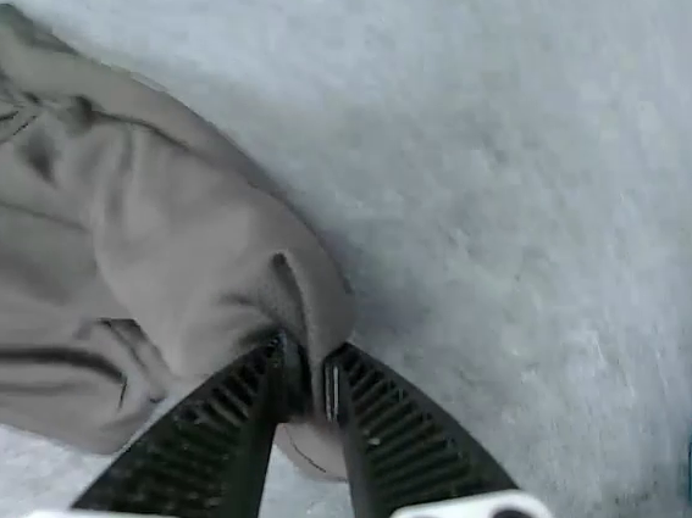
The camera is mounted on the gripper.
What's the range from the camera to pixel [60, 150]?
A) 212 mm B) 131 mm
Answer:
A)
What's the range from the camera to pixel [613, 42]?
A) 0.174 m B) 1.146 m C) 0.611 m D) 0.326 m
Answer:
D)
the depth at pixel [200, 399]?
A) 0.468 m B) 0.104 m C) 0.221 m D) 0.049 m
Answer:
B)
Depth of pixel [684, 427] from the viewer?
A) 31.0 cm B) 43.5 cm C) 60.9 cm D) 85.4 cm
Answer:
A)
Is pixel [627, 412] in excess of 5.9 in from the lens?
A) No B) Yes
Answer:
B)
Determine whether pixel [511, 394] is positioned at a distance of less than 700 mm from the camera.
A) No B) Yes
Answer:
B)
